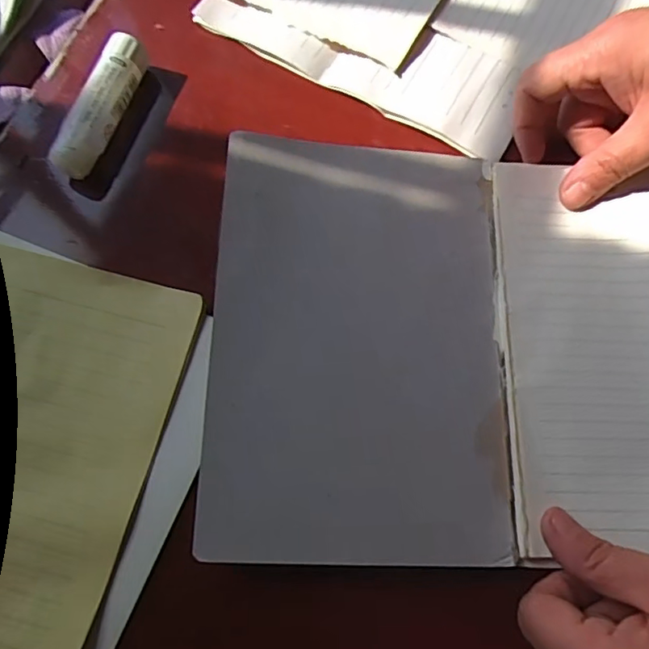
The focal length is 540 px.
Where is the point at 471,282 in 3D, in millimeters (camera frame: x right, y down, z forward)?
(76, -21, 278)

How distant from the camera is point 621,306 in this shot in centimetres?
27.5

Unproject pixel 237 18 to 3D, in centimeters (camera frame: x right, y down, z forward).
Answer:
(-5.4, -18.9, 33.3)

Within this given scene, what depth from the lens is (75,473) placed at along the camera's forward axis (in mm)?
251

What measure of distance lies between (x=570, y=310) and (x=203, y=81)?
0.810 feet

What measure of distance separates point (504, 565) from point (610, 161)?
0.203 m

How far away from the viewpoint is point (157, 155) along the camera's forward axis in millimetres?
308

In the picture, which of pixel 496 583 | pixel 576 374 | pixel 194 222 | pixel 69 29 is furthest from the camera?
pixel 69 29

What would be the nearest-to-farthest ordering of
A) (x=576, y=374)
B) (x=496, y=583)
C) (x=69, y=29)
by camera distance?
(x=496, y=583)
(x=576, y=374)
(x=69, y=29)

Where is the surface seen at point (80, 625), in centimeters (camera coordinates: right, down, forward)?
(-10.5, 13.0, 23.2)

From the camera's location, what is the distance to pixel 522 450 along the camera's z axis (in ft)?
0.823

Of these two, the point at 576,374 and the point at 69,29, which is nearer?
the point at 576,374

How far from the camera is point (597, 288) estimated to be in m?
0.277

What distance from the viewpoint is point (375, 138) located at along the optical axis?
1.031ft

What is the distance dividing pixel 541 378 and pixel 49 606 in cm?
24.5

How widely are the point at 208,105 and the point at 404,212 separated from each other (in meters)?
0.136

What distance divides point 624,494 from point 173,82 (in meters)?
0.331

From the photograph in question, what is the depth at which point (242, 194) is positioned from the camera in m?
0.278

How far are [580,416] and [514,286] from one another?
0.070m

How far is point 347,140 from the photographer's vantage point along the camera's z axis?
315 millimetres

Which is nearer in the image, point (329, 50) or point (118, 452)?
point (118, 452)

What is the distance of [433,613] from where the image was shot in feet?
0.774
